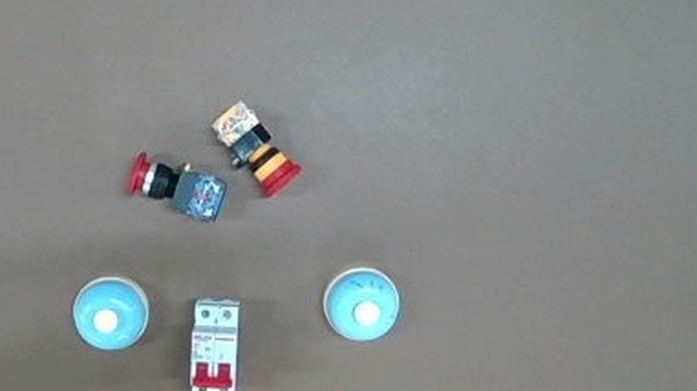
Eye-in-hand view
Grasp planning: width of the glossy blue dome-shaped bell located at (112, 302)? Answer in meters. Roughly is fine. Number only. 0.06
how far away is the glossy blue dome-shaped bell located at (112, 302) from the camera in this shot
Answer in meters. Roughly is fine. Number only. 0.58
